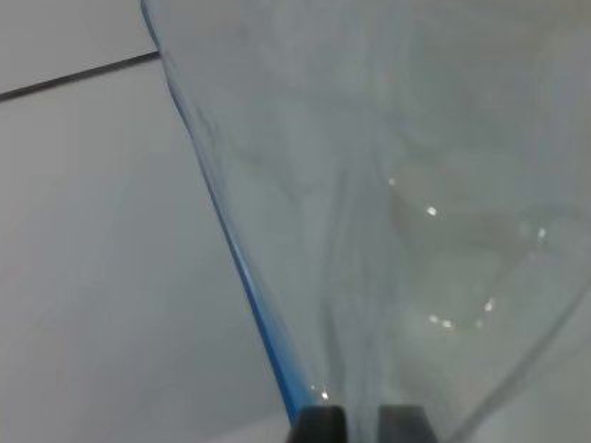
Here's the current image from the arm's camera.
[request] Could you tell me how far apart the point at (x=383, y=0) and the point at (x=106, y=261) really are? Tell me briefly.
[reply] The distance is about 33.4 centimeters.
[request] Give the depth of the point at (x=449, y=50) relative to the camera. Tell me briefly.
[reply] Maybe 40.3 centimeters.
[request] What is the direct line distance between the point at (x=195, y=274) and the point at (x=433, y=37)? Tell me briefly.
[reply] I'd say 34.0 centimeters.
